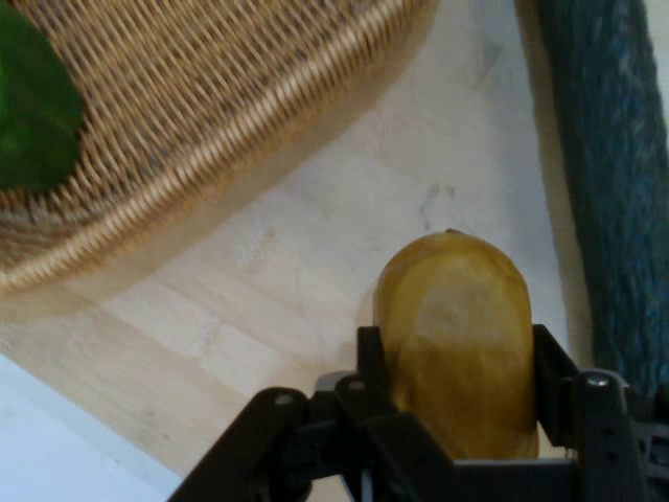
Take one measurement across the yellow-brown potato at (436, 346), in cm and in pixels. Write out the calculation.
True span ≈ 4.0 cm
Edge pixels: (384, 349), (532, 342)
Span in the image = √((532 − 384)² + (349 − 342)²) = 148 px
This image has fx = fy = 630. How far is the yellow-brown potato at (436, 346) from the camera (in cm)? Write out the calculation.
Depth = focal length × true span / span in the image = 630 × 4.0 / 148 = 17.0 cm
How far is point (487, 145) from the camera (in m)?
0.289
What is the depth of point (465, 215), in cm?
28.6
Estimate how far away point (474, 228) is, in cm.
28.4
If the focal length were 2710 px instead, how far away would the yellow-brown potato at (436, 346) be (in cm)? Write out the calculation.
Depth = focal length × true span / span in the image = 2710 × 4.0 / 148 = 73.2 cm
